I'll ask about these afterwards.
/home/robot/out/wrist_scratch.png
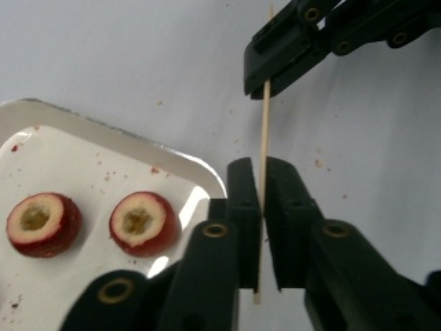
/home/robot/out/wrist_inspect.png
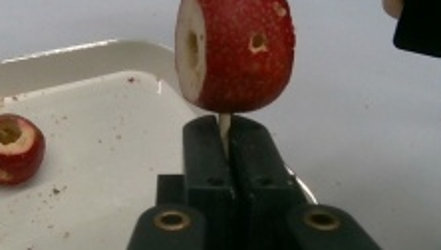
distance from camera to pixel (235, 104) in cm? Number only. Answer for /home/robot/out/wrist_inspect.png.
8.2
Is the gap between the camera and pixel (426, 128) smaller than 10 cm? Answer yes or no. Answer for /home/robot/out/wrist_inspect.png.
No.
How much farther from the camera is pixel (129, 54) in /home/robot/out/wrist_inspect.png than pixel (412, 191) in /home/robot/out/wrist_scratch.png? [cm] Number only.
7.8
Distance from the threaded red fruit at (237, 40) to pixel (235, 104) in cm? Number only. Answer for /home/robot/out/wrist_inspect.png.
1.3
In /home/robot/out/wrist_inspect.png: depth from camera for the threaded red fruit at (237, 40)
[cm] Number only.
7.4
